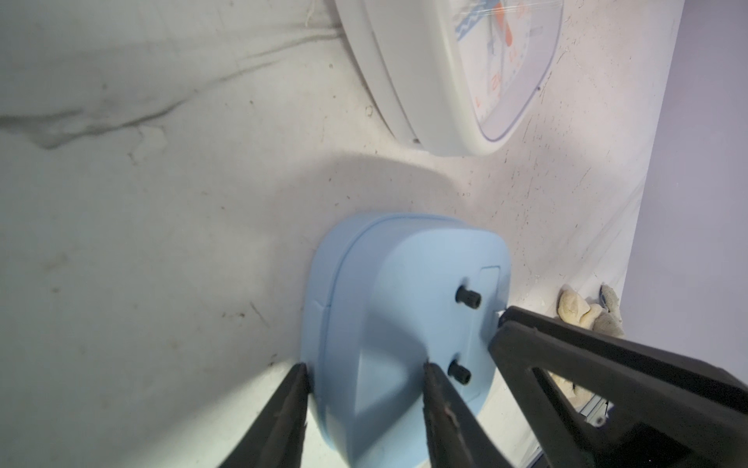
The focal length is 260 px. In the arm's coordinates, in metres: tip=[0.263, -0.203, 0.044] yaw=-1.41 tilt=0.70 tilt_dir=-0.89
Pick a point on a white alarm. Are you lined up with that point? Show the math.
White alarm: at (456, 61)
Going straight down, the gripper lands at: (368, 379)
Offset right in the picture ~ 0.018 m
Offset up in the picture ~ 0.098 m
Picture right, in the arm's axes = (cos(yaw), sin(yaw)) = (cos(-1.41), sin(-1.41)) = (0.160, -0.987)
Picture up, in the arm's axes = (-sin(yaw), cos(yaw)) = (0.987, 0.160)
Move = offset right * picture right + offset up * picture up = 0.018 * (0.160, -0.987) + 0.098 * (0.987, 0.160) = (0.100, -0.002) m
Target = tip + move = (0.263, -0.203) + (0.100, -0.002) = (0.363, -0.205) m
Distance to move = sqrt(0.100**2 + (-0.002)**2) = 0.100 m
Lined up (within 0.02 m)? 0.100 >= 0.02, so no
